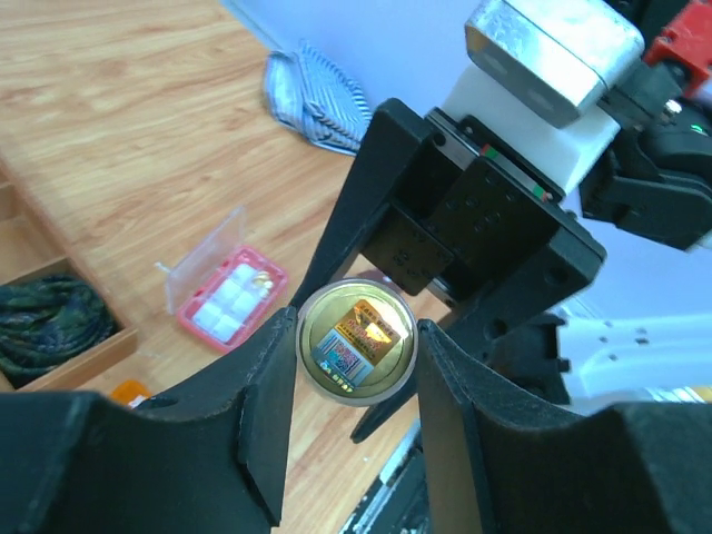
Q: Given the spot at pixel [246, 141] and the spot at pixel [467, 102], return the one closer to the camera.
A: The spot at pixel [467, 102].
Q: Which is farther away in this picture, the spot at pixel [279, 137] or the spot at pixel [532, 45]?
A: The spot at pixel [279, 137].
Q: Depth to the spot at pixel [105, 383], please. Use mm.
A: Around 365 mm.
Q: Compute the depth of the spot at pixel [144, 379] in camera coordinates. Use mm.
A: Around 379 mm.
